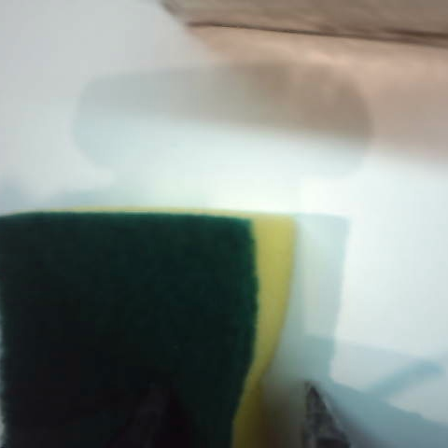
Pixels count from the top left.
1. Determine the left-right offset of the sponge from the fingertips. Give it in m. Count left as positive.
+0.030
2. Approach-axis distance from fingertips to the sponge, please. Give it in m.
0.014
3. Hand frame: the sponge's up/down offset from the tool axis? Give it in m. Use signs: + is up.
+0.012
